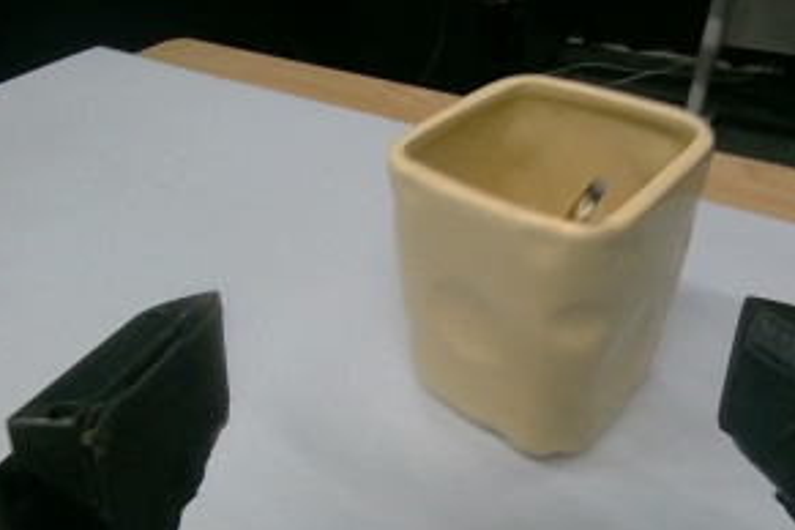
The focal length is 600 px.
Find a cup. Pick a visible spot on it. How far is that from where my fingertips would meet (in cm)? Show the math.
Where the fingertips would meet: pixel (461, 331), depth ≈ 11.2 cm
Cup: pixel (547, 269), depth ≈ 15.9 cm
Ahead = object depth − fingertip depth = 15.9 − 11.2 = 4.7 cm
Right of the fingertips ≈ 2.7 cm
Down from the fingertips ≈ -1.4 cm
Straight-line distance = √(ahead² + right² + down²) = √(4.7² + 2.7² + (-1.4)²) = 5.6 cm
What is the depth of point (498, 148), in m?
0.232
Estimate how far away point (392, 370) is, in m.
0.267
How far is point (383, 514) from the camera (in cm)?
21.6
